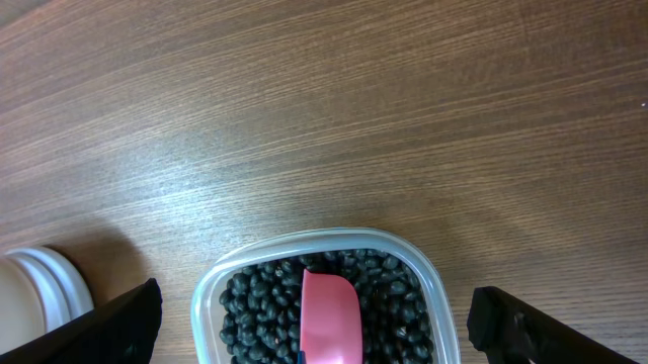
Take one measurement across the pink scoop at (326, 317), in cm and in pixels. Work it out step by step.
True size ≈ 3.4 cm
Opposite edges: (301, 317), (359, 317)
Apparent size = 359 - 301 = 58 px
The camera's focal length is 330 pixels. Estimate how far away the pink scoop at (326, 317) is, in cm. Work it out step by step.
Depth = focal length × true size / apparent size = 330 × 3.4 / 58 = 19.3 cm
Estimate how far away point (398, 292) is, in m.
0.206
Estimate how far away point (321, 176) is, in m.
0.265
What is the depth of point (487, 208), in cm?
23.1
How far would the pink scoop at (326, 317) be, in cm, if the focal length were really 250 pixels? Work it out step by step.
Depth = focal length × true size / apparent size = 250 × 3.4 / 58 = 14.7 cm
